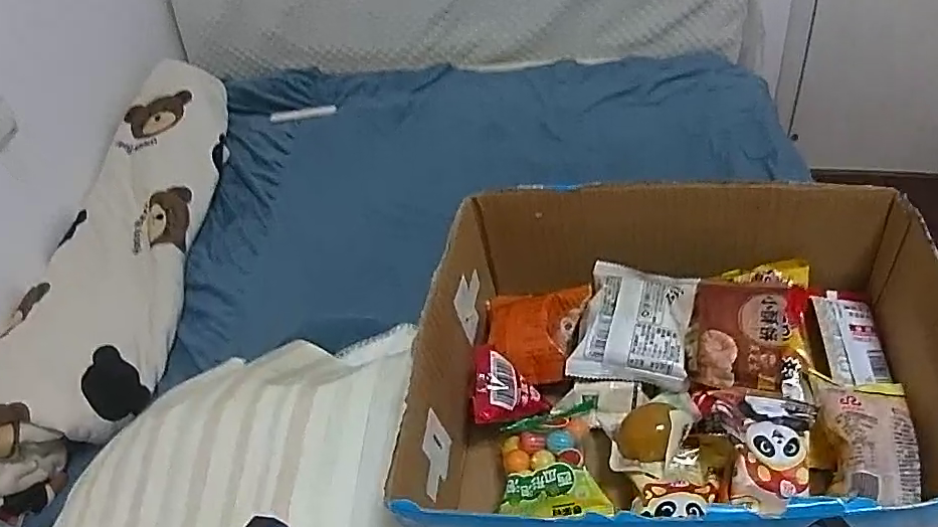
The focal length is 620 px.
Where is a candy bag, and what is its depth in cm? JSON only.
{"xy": [544, 467], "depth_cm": 36.4}
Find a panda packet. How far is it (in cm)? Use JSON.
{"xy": [776, 451], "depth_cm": 33.1}
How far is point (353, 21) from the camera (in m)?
1.30
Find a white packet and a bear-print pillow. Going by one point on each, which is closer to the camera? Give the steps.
White packet: at (636, 323), depth: about 39.4 cm
Bear-print pillow: at (110, 280), depth: about 86.1 cm
Comparison: 39.4 < 86.1
Closer: white packet
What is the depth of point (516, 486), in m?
0.35
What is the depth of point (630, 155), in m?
1.14
